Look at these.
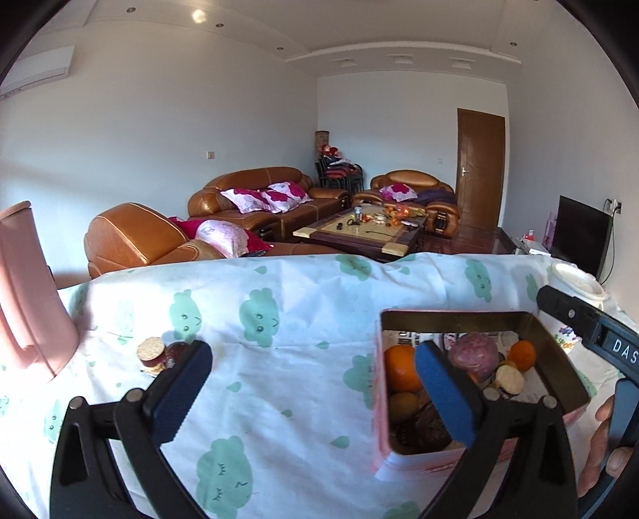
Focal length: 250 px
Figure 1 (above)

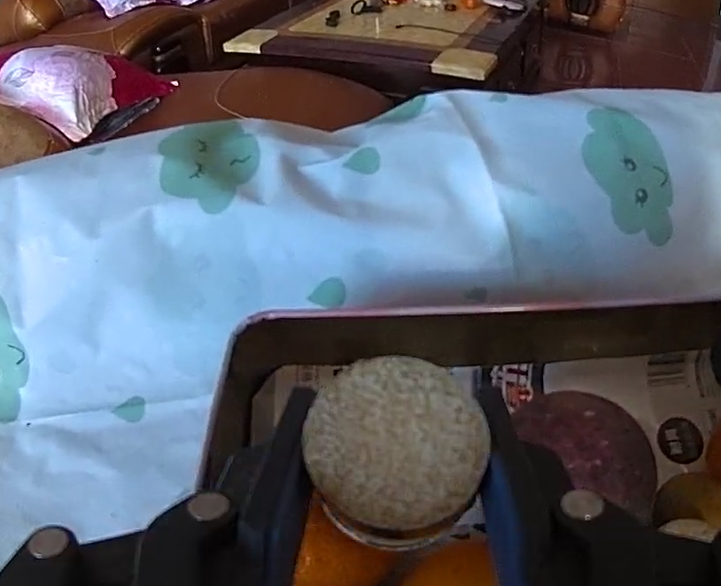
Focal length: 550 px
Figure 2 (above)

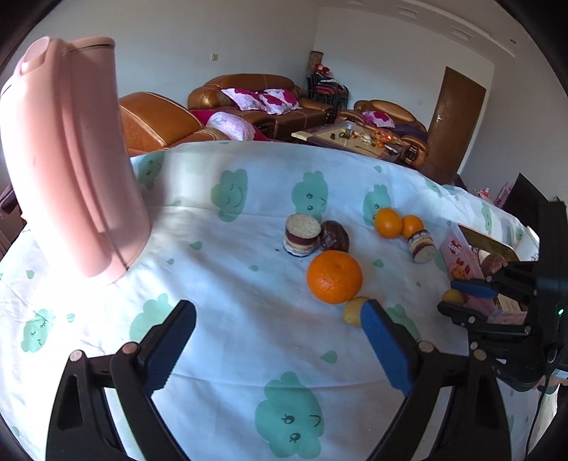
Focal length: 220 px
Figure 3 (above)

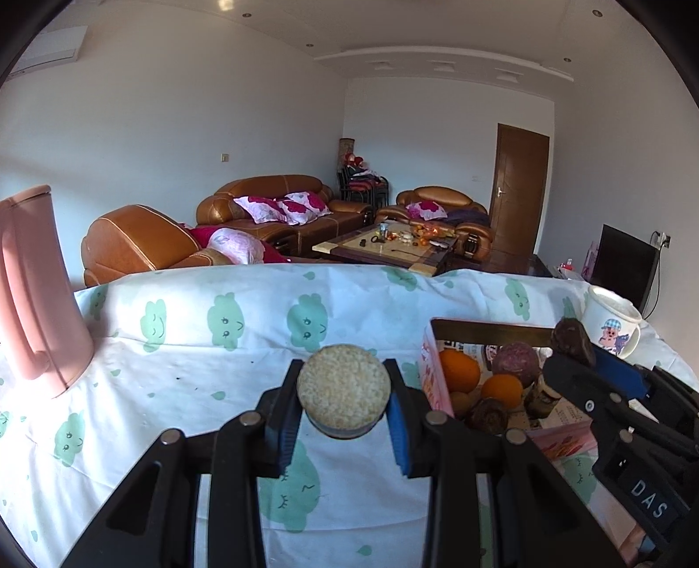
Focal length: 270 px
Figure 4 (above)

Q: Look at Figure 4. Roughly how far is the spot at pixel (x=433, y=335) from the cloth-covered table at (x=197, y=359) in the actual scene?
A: The distance of the spot at pixel (x=433, y=335) from the cloth-covered table at (x=197, y=359) is about 24 cm.
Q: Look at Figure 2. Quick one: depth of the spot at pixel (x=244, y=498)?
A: The distance from the camera to the spot at pixel (x=244, y=498) comes out to 8 cm.
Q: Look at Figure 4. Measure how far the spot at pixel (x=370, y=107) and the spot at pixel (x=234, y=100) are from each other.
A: A string stretched from the spot at pixel (x=370, y=107) to the spot at pixel (x=234, y=100) would measure 260 cm.
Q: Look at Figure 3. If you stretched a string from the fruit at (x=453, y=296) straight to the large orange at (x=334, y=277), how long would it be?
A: The estimated distance from the large orange at (x=334, y=277) to the fruit at (x=453, y=296) is 14 cm.
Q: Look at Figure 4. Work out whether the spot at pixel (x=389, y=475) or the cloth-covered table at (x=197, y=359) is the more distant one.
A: Comparing how far the spot at pixel (x=389, y=475) and the cloth-covered table at (x=197, y=359) are from the camera, the farther is the cloth-covered table at (x=197, y=359).
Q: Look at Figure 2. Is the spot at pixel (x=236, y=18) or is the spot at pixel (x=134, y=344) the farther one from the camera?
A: In terms of distance to the camera, between the spot at pixel (x=236, y=18) and the spot at pixel (x=134, y=344) the larger belongs to the spot at pixel (x=236, y=18).
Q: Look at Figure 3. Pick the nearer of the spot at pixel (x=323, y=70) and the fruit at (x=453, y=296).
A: In the depth comparison of the spot at pixel (x=323, y=70) and the fruit at (x=453, y=296), the closer one is the fruit at (x=453, y=296).
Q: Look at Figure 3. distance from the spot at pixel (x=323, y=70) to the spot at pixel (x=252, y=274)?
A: As the crow flies, the spot at pixel (x=323, y=70) to the spot at pixel (x=252, y=274) is 443 cm.
